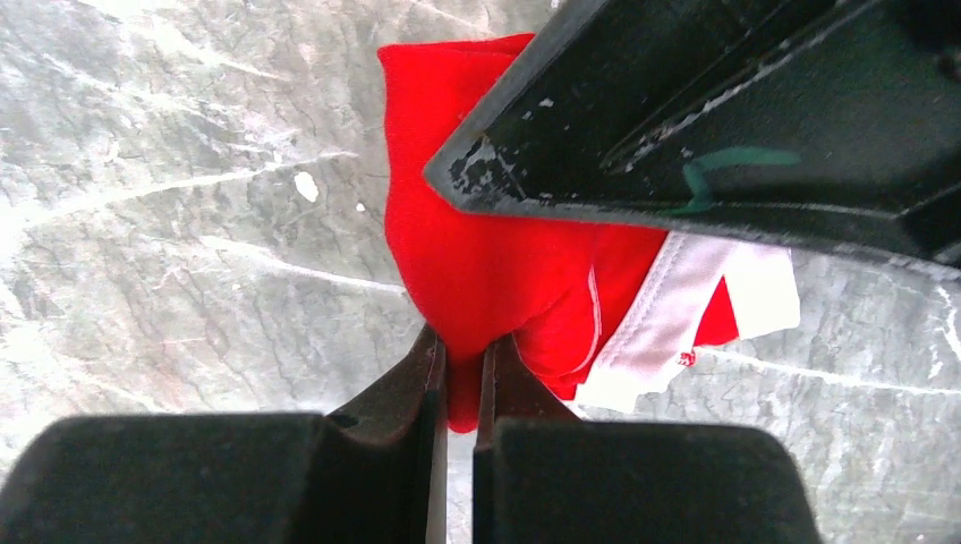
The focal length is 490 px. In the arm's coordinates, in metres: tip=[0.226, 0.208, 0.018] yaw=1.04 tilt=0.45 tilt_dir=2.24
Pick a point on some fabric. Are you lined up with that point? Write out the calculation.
Fabric: pixel (612, 295)
Going straight down, the gripper lands at: (464, 308)
Offset right in the image ~ 0.046 m
Offset up in the image ~ 0.006 m
Image right, in the arm's axes = (cos(yaw), sin(yaw)) = (cos(1.04), sin(1.04)) = (0.506, 0.862)
Image up, in the arm's axes = (-sin(yaw), cos(yaw)) = (-0.862, 0.506)
Move = offset right * image right + offset up * image up = 0.046 * (0.506, 0.862) + 0.006 * (-0.862, 0.506) = (0.018, 0.043) m
Goal = tip + move = (0.226, 0.208) + (0.018, 0.043) = (0.244, 0.251) m
Distance to move = sqrt(0.018**2 + 0.043**2) = 0.047 m
Lined up (within 0.02 m)? 0.047 >= 0.02, so no
